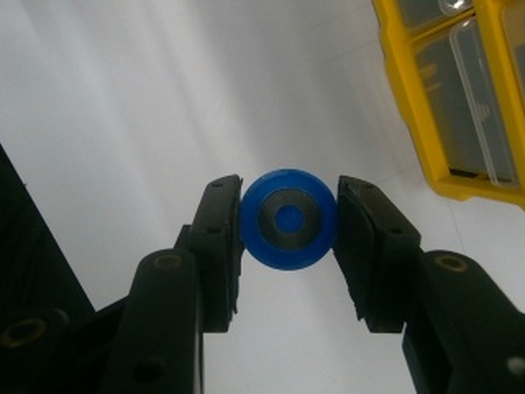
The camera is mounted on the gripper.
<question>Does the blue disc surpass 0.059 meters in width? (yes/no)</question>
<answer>No</answer>
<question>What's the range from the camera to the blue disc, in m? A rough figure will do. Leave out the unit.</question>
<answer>0.09</answer>
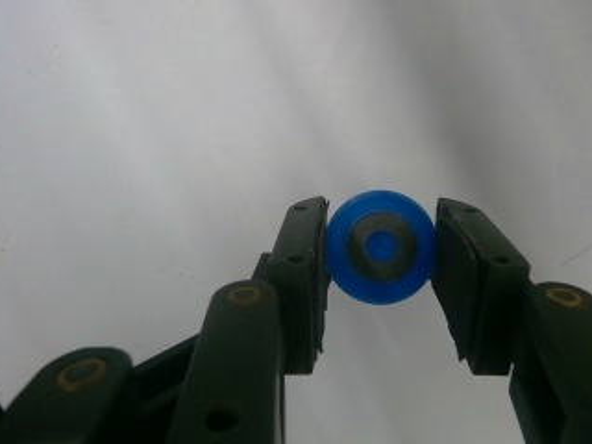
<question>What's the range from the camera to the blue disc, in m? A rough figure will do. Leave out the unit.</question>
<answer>0.09</answer>
